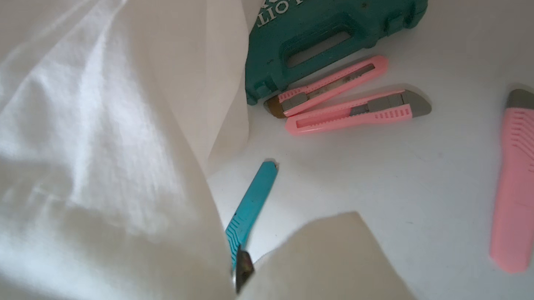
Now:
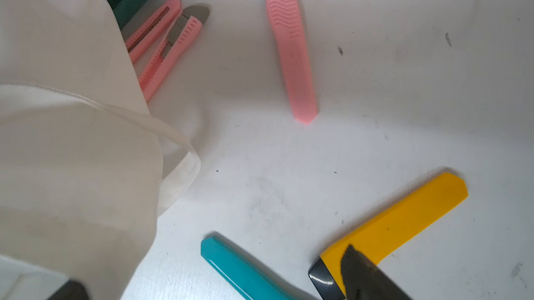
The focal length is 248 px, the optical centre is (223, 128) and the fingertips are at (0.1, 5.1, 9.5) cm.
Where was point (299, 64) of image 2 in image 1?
[528, 207]
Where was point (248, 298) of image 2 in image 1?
out of view
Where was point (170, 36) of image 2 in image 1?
[371, 104]
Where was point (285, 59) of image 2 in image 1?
[508, 192]
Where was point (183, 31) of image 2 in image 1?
[388, 110]
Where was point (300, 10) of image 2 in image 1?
out of view
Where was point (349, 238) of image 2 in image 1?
out of view
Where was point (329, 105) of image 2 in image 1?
out of view
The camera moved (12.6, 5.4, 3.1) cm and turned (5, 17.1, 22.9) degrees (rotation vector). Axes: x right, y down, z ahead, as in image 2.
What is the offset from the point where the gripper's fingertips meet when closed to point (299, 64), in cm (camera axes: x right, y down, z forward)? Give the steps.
Same point in image 1: (528, 207)
Lens distortion: small
Corrected for the turn = (528, 207) rotated by (-5, -17.1, -22.9) degrees = (399, 124)
Parallax in x = 399 - 299 = 100 px
Pixels from centre = 399 - 223 = 176 px
Depth = (focal length * move right - pixels from centre * move ahead) / parallax = (248 * 12.6 - 176 * 3.1) / 100 = (3124.8 - 545.6) / 100 = 2579.2 / 100 = 25.8 cm
Right of the camera: about 7.8 cm
Down from the camera: about -6.2 cm
Offset = (right, down, depth) - fingertips = (7.8, -6.2, 25.8) - (0.1, 5.1, 9.5) = (7.7, -11.3, 16.3) cm
Is that point where the fingertips would close? no
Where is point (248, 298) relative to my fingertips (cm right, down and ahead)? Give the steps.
Same point in image 1: out of view, so can't triangulate
Estimated depth: about 23.6 cm
Right of the camera: about 2.4 cm
Down from the camera: about 15.1 cm
Offset = (right, down, depth) - fingertips = (2.4, 15.1, 23.6) - (0.1, 5.1, 9.5) = (2.3, 10.0, 14.1) cm
Is that point where the fingertips would close? no
